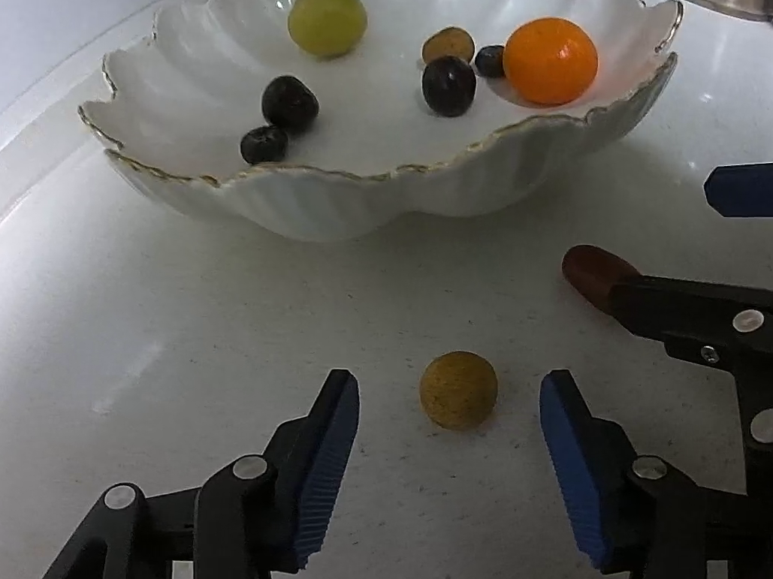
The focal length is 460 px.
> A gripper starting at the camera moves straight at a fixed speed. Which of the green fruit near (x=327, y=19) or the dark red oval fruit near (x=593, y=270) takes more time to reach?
The green fruit.
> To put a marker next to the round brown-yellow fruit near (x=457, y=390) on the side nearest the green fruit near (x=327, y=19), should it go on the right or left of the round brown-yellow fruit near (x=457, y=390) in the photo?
Left.
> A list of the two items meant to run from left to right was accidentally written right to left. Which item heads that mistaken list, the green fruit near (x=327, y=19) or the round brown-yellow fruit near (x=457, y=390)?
The round brown-yellow fruit.
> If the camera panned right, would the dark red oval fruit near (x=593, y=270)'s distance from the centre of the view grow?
No.
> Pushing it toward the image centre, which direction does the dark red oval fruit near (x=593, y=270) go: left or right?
Left.
